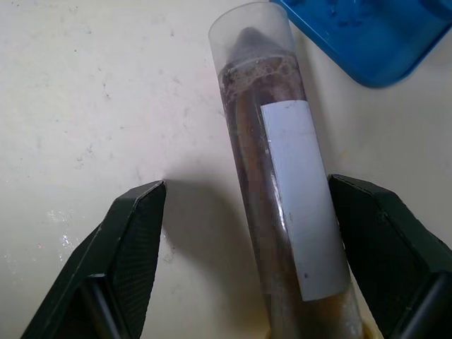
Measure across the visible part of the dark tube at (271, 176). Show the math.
Actual size ≈ 2.7 cm
Endpoints: (239, 184), (323, 166)
Size in the image = sqrt((323 - 239)^2 + (184 - 166)^2) = 86 px
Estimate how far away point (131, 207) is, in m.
0.073
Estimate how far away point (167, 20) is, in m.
0.109
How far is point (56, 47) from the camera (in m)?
0.109
